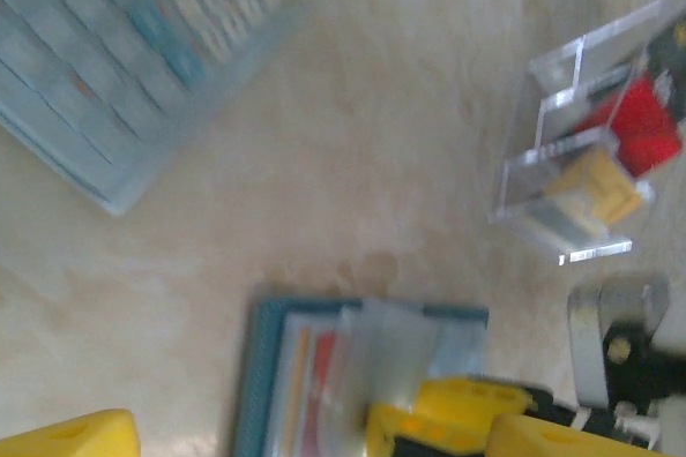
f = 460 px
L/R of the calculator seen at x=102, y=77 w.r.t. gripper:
left
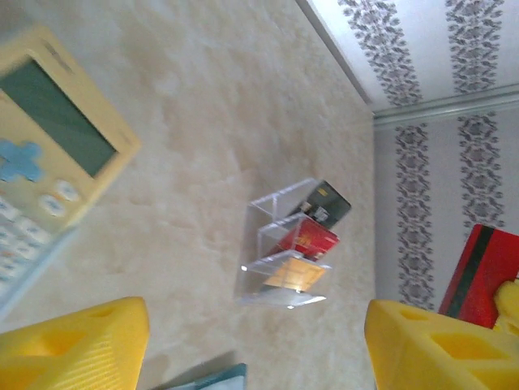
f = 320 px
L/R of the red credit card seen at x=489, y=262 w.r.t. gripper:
right
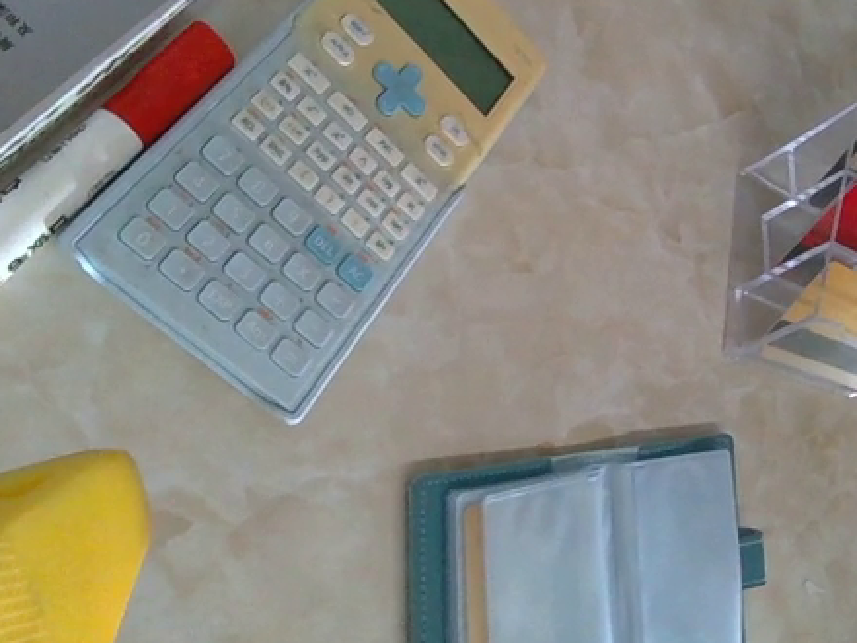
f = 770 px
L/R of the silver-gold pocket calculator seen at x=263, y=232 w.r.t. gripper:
left
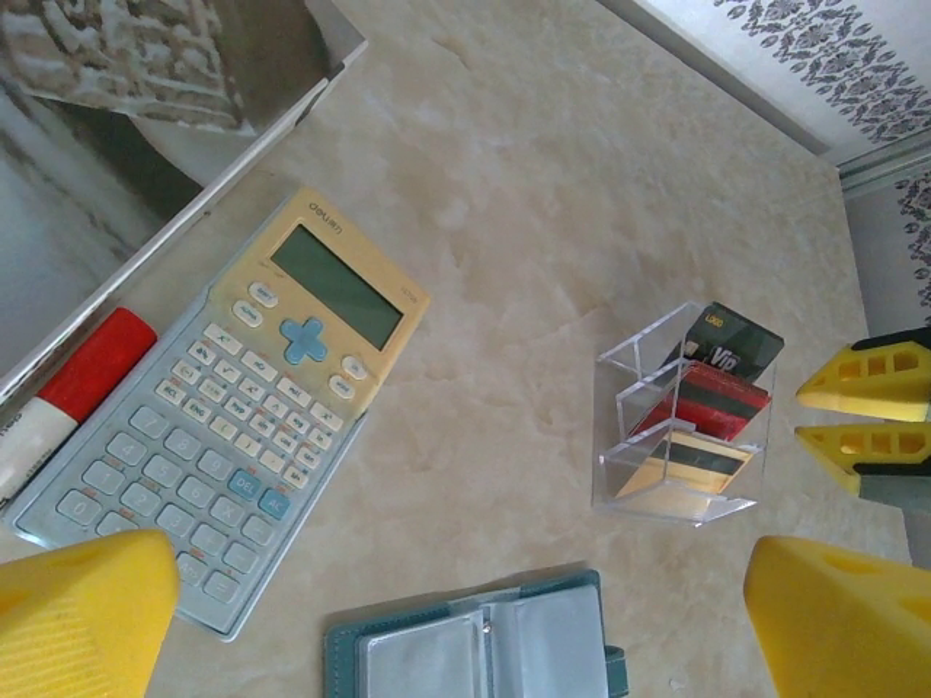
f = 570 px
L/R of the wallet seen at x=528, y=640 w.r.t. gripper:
right
